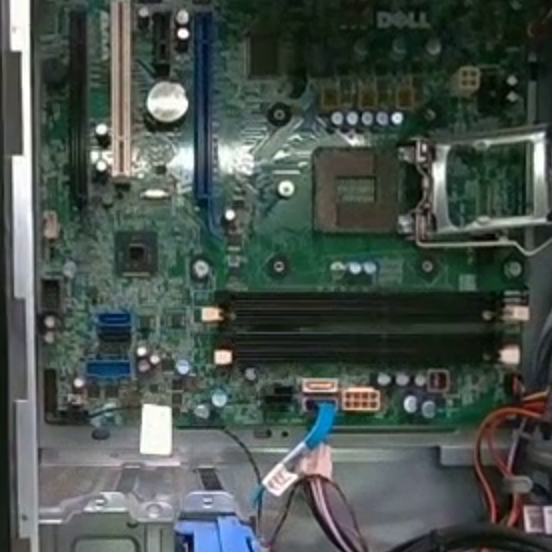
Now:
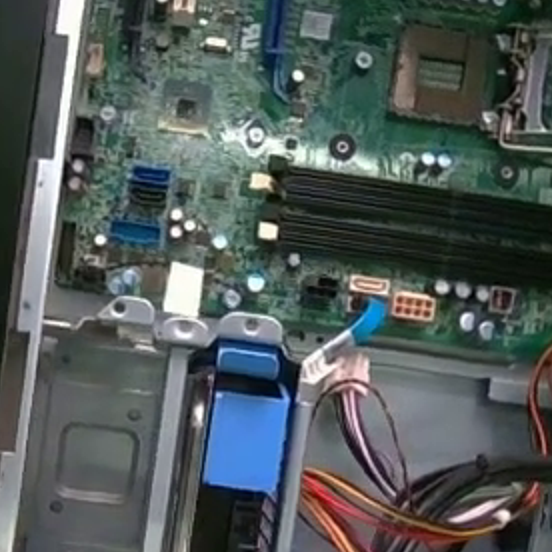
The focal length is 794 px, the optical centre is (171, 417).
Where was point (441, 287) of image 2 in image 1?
[382, 378]
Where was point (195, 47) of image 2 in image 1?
[136, 199]
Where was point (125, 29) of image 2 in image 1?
[73, 194]
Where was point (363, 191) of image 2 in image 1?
[302, 304]
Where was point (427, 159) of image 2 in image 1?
[354, 267]
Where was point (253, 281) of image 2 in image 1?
[217, 397]
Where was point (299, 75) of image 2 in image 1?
[230, 213]
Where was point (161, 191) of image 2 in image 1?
[125, 331]
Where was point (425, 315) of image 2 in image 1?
[371, 405]
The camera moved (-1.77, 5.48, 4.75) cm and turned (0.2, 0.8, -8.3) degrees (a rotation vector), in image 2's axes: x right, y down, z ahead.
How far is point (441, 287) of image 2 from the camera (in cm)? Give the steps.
Match in image 1: (382, 378)
Lens distortion: small
Corrected for the turn = (382, 378) rotated by (-0.2, -0.8, 8.3) degrees = (373, 411)
Shift in y = 411 - 287 = 124 px
Pixels from centre = 411 - 417 = -6 px
Depth = (focal length * move down - pixels from centre * move ahead) / shift = (794 * 5.48 - (-6) * 4.75) / 124 = (4351.12 - (-28.5)) / 124 = 4379.62 / 124 = 35.3 cm
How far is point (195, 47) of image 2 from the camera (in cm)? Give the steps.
Match in image 1: (136, 199)
Lens distortion: small
Corrected for the turn = (136, 199) rotated by (-0.2, -0.8, 8.3) degrees = (157, 198)
Shift in y = 198 - 47 = 151 px
Pixels from centre = 198 - 417 = -219 px
Depth = (focal length * move down - pixels from centre * move ahead) / shift = (794 * 5.48 - (-219) * 4.75) / 151 = (4351.12 - (-1040.25)) / 151 = 5391.37 / 151 = 35.7 cm
